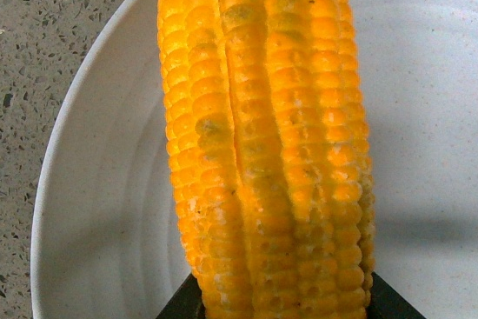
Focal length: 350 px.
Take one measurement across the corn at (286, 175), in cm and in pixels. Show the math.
Actual size ≈ 4.2 cm
Edge pixels: (172, 185), (370, 168)
Apparent size = √((370 - 172)² + (185 - 168)²) = 199 px
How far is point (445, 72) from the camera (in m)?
0.11
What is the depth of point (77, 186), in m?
0.10
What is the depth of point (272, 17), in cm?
6.8
